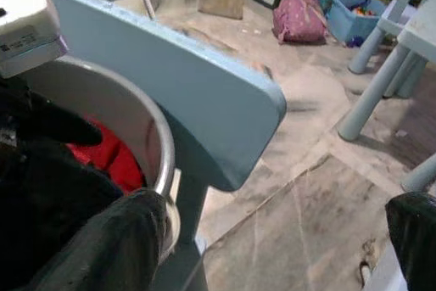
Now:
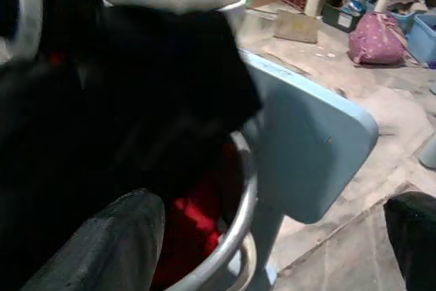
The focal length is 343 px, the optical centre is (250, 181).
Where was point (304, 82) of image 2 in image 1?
[216, 56]
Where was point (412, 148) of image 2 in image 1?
[332, 122]
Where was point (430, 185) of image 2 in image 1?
[348, 156]
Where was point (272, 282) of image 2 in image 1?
[202, 252]
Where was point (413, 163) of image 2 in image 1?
[333, 136]
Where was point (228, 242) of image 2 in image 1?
hidden
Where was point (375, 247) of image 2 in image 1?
[300, 214]
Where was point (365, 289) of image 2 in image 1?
[292, 253]
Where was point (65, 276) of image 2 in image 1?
on the gripper
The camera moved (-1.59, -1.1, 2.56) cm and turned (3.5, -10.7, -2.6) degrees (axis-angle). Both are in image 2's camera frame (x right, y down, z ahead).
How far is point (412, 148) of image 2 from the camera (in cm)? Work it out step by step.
In image 1: (332, 122)
Lens distortion: small
Without the rotation = (332, 122) rotated by (-3.5, 10.7, 2.6) degrees = (405, 146)
Disparity in x = 405 - 412 = -7 px, too small to triangulate
Estimated depth ≈ 129.9 cm
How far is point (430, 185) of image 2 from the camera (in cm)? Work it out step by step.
In image 1: (348, 156)
Lens distortion: small
Without the rotation = (348, 156) rotated by (-3.5, 10.7, 2.6) degrees = (422, 182)
Disparity in x = 422 - 430 = -8 px, too small to triangulate
Estimated depth ≈ 118.7 cm
